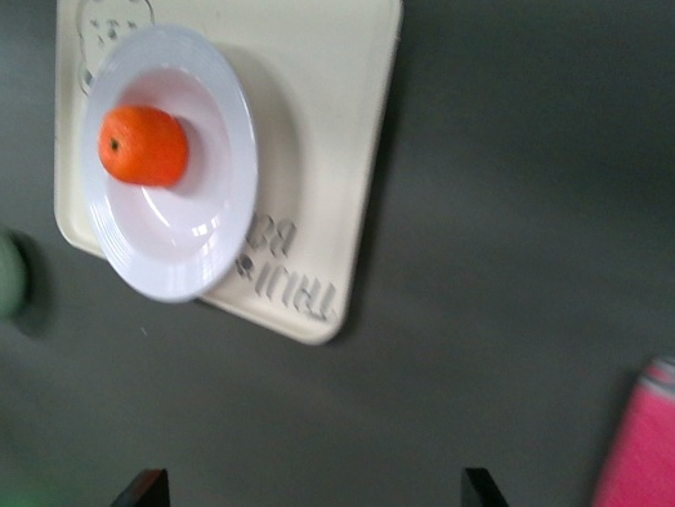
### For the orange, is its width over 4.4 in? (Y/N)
N

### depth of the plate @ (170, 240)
Maybe 18.3 in.

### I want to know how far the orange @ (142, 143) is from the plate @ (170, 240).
Close to 3.7 in.

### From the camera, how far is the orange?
Depth: 15.7 in.

